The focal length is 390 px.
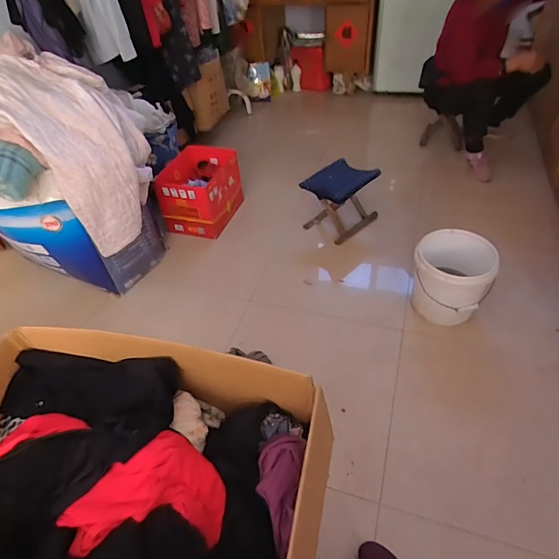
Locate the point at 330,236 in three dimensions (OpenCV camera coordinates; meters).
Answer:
(0.223, -0.191, 1.739)

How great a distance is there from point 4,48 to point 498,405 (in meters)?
2.02

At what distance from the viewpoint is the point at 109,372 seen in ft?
2.01

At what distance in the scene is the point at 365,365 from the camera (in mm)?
1234

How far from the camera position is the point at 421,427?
1.14 metres

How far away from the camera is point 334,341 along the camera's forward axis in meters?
1.37

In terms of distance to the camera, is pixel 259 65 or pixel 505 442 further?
pixel 259 65

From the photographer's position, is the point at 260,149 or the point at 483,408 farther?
the point at 260,149

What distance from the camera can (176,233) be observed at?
68.61 inches

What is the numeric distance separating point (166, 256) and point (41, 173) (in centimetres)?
55.9

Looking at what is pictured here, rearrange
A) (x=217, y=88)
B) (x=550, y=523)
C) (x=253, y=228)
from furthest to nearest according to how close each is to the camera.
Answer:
1. (x=217, y=88)
2. (x=253, y=228)
3. (x=550, y=523)

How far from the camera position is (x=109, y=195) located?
1.34 metres

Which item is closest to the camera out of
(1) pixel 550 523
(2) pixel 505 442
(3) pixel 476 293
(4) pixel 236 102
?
(1) pixel 550 523

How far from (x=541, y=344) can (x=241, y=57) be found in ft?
7.38

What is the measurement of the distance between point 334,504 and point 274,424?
1.885 feet

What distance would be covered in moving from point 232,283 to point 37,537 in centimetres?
126.8

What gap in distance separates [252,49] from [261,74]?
161 millimetres

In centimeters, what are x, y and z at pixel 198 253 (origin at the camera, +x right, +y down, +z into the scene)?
(-35.8, -11.4, 173.3)

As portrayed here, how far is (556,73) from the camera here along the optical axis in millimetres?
1924

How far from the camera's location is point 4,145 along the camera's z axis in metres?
1.17

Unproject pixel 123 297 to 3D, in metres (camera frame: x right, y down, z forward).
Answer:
(-0.616, 0.070, 1.563)

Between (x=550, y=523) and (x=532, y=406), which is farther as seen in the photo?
(x=532, y=406)

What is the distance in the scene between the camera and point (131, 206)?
55.03 inches
